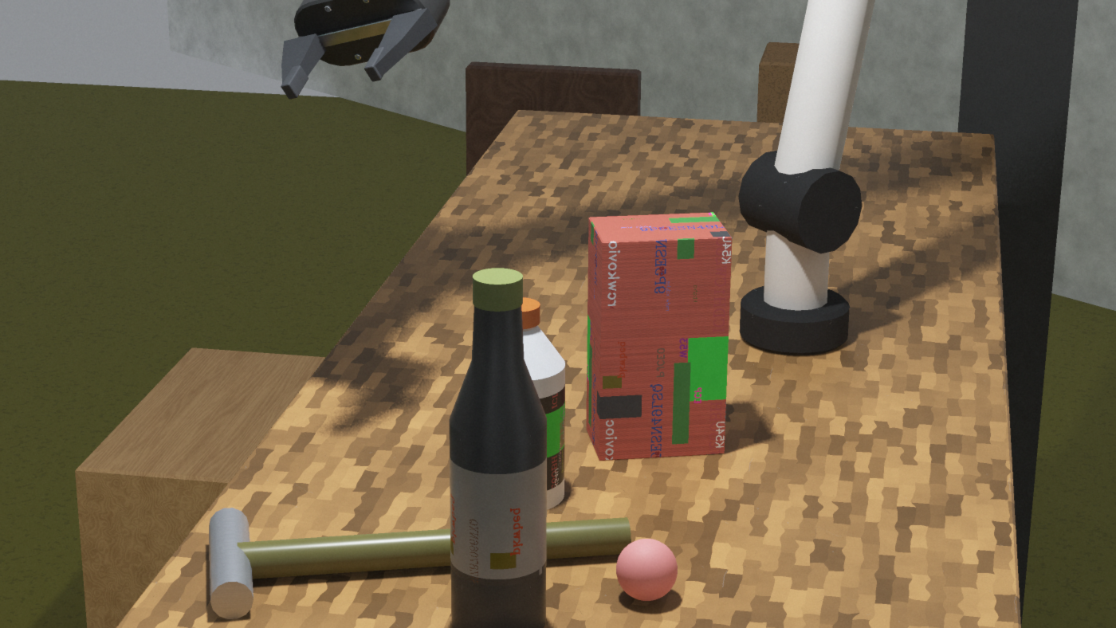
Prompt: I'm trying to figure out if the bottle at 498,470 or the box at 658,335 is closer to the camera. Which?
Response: the bottle

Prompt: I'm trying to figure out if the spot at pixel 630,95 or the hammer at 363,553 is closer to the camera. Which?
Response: the hammer at 363,553

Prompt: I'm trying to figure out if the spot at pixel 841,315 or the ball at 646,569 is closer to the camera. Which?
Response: the ball at 646,569

